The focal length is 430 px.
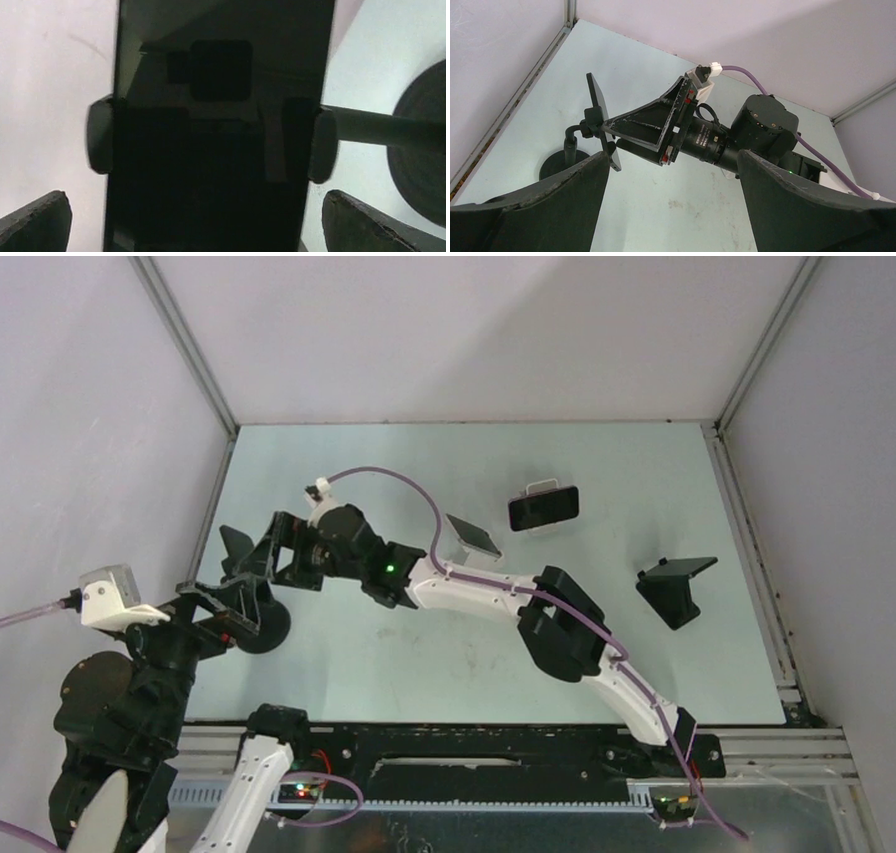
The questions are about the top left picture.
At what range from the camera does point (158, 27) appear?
14.0 centimetres

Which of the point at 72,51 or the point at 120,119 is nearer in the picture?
the point at 120,119

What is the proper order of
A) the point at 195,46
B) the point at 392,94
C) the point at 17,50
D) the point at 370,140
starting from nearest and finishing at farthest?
the point at 195,46, the point at 370,140, the point at 392,94, the point at 17,50

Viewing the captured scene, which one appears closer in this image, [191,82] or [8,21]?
[191,82]

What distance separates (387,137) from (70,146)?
0.320 metres

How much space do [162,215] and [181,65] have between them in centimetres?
5.3

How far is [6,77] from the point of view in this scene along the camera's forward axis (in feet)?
1.227

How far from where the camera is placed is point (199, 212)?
0.150 meters

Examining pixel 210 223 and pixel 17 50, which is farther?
pixel 17 50

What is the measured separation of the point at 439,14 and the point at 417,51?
0.028m

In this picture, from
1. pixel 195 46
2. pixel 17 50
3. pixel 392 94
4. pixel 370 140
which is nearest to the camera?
pixel 195 46

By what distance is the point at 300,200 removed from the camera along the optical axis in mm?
151

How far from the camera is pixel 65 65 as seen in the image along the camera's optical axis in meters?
0.384

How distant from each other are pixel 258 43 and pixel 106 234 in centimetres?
8.5

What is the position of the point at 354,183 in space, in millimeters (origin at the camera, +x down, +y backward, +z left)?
(48, -363, -109)

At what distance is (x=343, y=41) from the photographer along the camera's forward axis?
399 mm

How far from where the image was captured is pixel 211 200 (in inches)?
5.89

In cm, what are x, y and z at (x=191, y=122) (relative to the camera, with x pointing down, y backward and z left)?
(-0.1, -14.5, 1.1)

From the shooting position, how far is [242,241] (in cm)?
15.2

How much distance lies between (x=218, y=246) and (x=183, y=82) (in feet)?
0.196

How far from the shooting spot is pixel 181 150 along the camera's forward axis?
0.481 ft

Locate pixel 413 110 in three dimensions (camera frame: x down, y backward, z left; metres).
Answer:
(-0.010, -0.300, -0.129)

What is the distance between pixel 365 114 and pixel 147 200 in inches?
5.33
